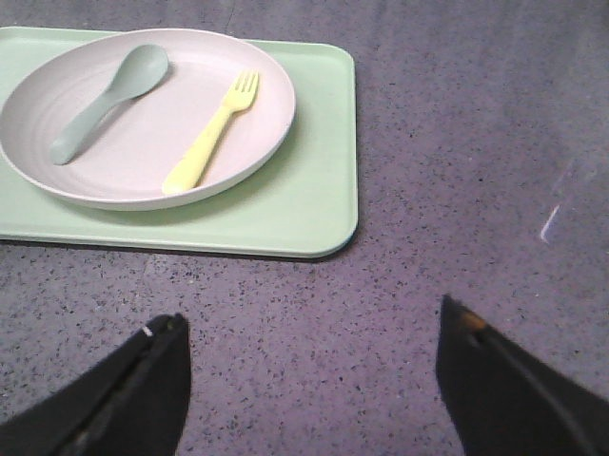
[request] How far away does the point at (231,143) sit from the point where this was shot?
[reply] Approximately 38.2 cm.
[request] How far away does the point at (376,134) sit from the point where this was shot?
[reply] Approximately 39.7 cm.
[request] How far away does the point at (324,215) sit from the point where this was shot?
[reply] Approximately 33.3 cm.
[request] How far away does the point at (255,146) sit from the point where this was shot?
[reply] Approximately 38.0 cm.
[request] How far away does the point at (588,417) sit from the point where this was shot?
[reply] Approximately 6.8 cm.
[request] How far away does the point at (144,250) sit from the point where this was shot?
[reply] Approximately 31.3 cm.
